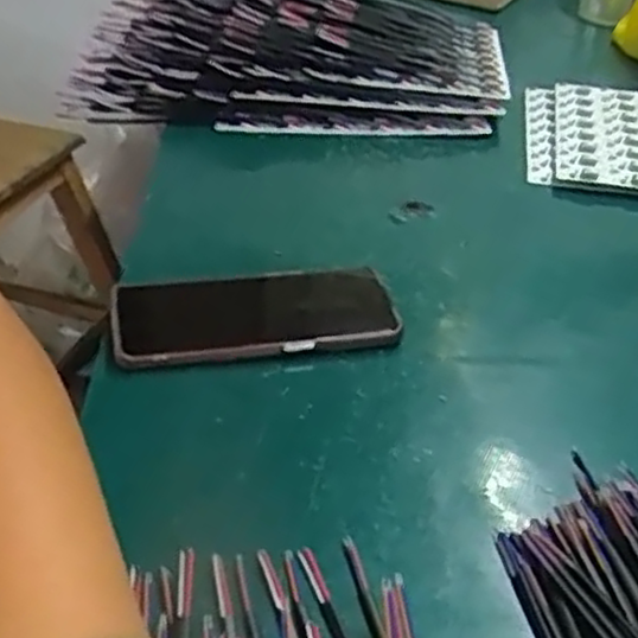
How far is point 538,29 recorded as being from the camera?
38.85 inches

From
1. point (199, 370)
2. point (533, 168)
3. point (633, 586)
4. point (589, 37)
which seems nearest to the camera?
point (633, 586)

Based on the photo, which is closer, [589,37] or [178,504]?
[178,504]

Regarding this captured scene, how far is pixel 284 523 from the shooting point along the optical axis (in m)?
0.375

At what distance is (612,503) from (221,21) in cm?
59.8

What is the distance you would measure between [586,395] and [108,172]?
96.5 centimetres

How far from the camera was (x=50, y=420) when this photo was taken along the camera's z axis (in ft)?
1.030

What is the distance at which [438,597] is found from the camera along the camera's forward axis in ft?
1.146

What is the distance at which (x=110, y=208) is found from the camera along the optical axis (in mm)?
1409

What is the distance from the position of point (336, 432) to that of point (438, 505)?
0.228 feet

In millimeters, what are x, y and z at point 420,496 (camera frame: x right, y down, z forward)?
(50, 87, 401)

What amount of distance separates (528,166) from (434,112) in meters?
0.102

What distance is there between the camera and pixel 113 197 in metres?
1.408

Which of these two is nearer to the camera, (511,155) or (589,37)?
(511,155)

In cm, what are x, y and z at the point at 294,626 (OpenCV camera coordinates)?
(-1.0, 12.7, 33.6)

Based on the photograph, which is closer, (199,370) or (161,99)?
(199,370)

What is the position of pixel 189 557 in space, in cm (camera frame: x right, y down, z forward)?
(-5.4, 10.0, 34.5)

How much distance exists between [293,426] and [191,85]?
1.350 feet

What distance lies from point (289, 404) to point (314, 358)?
1.75 inches

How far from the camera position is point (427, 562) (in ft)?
1.199

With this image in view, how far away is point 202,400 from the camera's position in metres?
0.445

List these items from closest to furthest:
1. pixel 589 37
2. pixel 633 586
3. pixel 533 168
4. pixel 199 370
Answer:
pixel 633 586 < pixel 199 370 < pixel 533 168 < pixel 589 37

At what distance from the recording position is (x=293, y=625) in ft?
1.102
